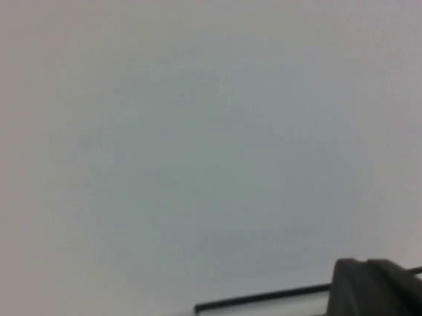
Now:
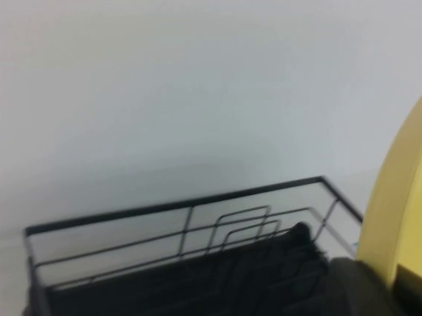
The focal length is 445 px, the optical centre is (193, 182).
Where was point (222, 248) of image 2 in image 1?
out of view
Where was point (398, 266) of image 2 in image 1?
on the gripper
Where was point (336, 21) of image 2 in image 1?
out of view
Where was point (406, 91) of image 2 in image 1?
out of view
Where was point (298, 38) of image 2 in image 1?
[409, 134]
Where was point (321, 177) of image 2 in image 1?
out of view
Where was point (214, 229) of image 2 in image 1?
hidden
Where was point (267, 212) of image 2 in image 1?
hidden
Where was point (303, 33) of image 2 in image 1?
[413, 129]
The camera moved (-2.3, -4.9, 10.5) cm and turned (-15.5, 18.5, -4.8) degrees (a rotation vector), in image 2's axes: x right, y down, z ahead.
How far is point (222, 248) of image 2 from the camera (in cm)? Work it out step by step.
Match in image 1: out of view, so can't triangulate
Depth by eye ≈ 65.4 cm
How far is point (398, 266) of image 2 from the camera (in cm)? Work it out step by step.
Match in image 1: it moves with the camera, so can't triangulate
Depth by eye ≈ 10.6 cm
